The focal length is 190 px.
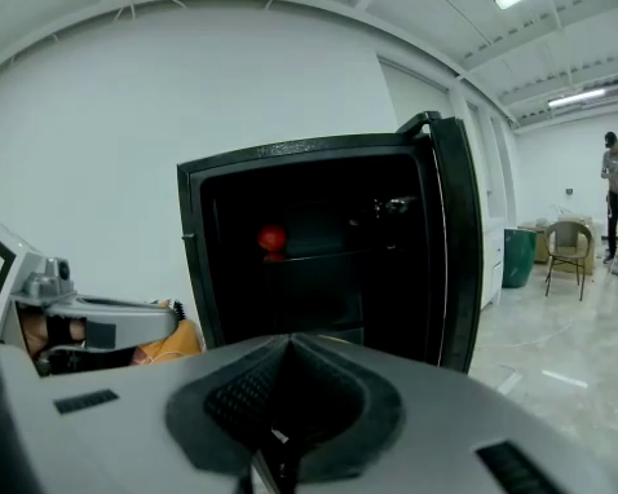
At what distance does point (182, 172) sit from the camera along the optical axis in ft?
0.771

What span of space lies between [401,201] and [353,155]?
107 mm

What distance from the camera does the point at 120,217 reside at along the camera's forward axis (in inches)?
26.57

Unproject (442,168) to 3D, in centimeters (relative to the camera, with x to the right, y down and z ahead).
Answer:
(17.3, -9.7, 21.7)

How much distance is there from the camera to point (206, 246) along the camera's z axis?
0.821 ft

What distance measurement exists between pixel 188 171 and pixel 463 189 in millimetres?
369

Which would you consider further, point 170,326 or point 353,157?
point 353,157

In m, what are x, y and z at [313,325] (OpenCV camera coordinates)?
(0.017, 0.243, 0.588)

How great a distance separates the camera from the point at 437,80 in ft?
5.940

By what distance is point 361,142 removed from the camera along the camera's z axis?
24.6cm

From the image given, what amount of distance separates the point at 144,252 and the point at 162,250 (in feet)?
0.313

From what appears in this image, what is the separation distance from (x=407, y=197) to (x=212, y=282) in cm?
31.5

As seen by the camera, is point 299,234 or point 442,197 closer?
point 442,197

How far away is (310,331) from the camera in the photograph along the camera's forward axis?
0.589 meters

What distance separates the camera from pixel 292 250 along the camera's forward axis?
1.752ft

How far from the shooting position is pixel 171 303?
82.5 cm

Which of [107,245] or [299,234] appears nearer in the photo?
[299,234]

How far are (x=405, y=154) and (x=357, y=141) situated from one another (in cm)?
7.2

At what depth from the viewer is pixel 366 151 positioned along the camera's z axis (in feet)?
0.815

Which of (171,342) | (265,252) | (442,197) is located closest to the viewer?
(442,197)

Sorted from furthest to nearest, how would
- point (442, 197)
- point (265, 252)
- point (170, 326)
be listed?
1. point (265, 252)
2. point (442, 197)
3. point (170, 326)

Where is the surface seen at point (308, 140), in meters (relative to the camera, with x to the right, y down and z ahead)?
(0.001, -0.143, 0.241)

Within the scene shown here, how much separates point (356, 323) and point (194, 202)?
0.569m
